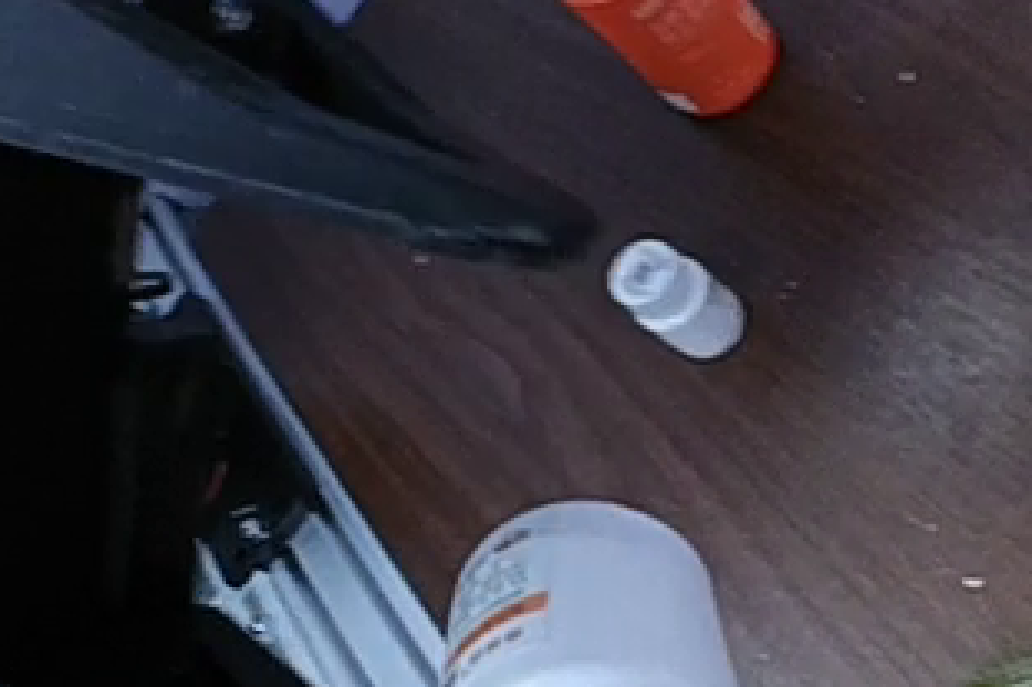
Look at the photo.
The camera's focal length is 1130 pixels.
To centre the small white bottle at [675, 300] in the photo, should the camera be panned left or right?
right
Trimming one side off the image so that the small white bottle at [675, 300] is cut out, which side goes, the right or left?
right
